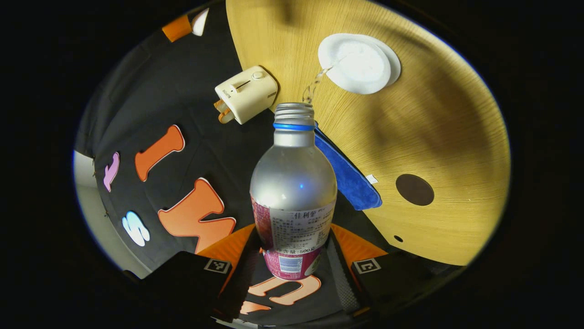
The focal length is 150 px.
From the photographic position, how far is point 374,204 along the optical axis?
1.215 feet

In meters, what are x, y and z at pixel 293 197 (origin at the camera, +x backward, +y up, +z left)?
(-0.078, -0.019, -0.002)

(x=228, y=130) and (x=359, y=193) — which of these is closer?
(x=359, y=193)

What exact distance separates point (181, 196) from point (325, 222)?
23.47 inches

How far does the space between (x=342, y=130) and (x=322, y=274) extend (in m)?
0.60

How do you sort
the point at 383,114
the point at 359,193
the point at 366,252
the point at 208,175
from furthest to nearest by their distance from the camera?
1. the point at 208,175
2. the point at 359,193
3. the point at 383,114
4. the point at 366,252

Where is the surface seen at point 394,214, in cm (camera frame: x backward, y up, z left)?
(-33.7, -16.3, -31.5)

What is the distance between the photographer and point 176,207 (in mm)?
424

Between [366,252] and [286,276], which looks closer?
[366,252]

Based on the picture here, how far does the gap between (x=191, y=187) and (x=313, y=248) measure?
0.56m

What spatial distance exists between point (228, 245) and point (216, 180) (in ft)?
1.58

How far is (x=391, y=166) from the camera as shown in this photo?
242mm

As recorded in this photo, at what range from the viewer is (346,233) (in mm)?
110

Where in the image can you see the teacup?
(359, 63)

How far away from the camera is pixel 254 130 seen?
0.55 metres

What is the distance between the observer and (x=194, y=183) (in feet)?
1.56

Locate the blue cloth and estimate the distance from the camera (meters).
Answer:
[349,176], 0.389 meters

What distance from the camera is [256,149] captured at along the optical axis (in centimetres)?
56.5

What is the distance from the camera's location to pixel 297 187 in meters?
0.08
